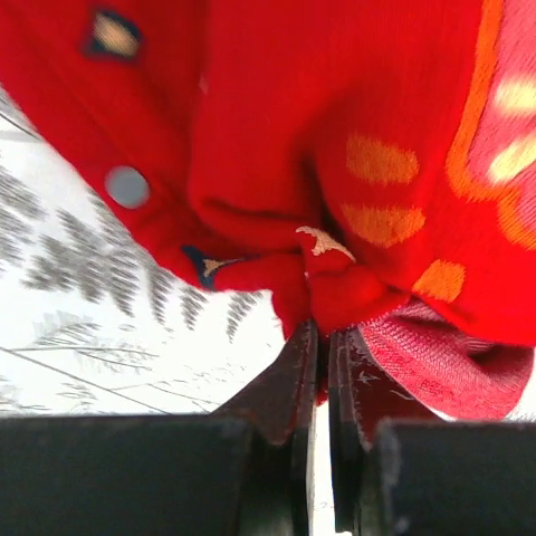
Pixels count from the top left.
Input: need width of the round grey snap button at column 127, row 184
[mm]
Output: 17 mm
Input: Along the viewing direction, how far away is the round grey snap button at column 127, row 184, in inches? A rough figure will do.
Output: 7 in
